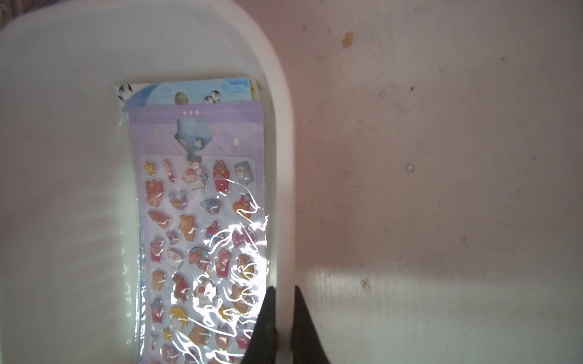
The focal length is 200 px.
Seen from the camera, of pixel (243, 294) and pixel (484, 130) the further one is pixel (243, 294).
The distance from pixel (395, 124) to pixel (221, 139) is 10.5 centimetres.
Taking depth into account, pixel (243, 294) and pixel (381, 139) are 12.8 centimetres apart.
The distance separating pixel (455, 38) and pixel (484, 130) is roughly 4.9 centimetres.
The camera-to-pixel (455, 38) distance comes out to 10.9 centimetres.
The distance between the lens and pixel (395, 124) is 11.8 centimetres.
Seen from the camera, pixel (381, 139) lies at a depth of 12.0 centimetres.
